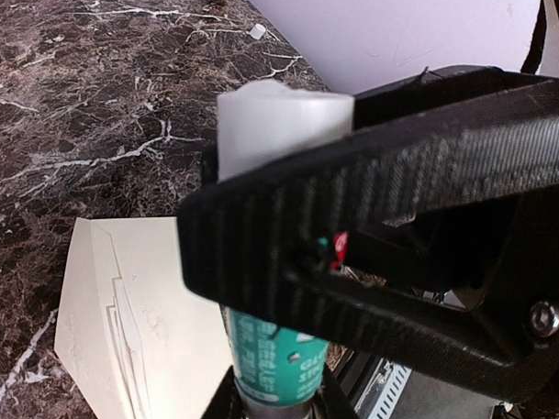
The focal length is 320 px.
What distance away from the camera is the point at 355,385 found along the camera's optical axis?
344 millimetres

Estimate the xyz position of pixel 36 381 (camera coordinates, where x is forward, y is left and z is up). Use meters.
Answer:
(0.166, 0.186, -0.133)

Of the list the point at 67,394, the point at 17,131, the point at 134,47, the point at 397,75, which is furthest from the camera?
the point at 397,75

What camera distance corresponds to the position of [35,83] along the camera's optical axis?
254mm

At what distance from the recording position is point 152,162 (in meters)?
0.310

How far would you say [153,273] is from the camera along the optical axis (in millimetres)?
263

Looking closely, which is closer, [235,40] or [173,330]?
[173,330]

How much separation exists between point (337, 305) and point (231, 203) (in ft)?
0.071

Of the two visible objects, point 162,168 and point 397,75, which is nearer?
point 162,168

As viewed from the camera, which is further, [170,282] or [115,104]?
[115,104]

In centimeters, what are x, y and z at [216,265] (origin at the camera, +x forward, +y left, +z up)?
(4.1, 0.8, -0.7)

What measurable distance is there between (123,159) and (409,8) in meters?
0.578

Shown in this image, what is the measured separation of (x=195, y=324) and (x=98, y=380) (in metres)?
0.103

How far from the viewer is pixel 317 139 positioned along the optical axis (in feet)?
0.152

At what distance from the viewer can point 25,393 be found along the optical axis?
0.510 ft

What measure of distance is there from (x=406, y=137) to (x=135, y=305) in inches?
10.33

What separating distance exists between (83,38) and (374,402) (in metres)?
0.604

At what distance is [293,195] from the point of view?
37 millimetres

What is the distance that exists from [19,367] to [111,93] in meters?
0.296

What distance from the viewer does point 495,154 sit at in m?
0.032

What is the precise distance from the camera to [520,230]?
48 millimetres

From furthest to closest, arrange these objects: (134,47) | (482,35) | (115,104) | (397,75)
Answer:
(397,75)
(482,35)
(134,47)
(115,104)

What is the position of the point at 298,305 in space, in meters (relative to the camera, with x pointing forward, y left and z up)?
(0.044, -0.003, -0.014)
